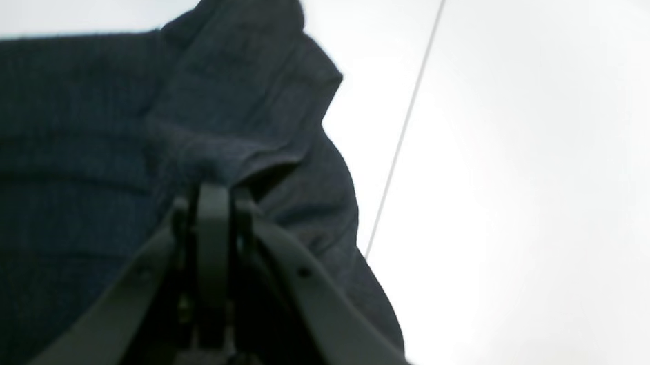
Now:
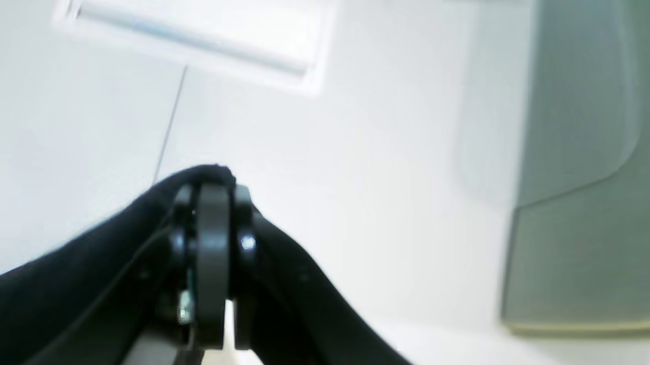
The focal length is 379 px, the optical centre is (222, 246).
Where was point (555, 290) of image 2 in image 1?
out of view
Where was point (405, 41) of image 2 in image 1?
out of view
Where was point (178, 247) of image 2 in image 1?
on the gripper
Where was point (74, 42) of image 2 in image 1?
out of view
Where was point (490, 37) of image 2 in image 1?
out of view
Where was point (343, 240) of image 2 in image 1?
out of view
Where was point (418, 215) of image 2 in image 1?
out of view
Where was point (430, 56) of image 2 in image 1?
out of view
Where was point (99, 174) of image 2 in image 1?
out of view
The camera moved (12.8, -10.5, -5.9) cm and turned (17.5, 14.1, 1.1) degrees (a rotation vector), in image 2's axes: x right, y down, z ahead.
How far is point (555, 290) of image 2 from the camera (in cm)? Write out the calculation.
Match in image 1: out of view, so can't triangulate
Depth by eye ≈ 28.0 cm
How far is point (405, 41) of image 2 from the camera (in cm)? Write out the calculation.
Match in image 1: out of view, so can't triangulate
Depth by eye ≈ 36.1 cm
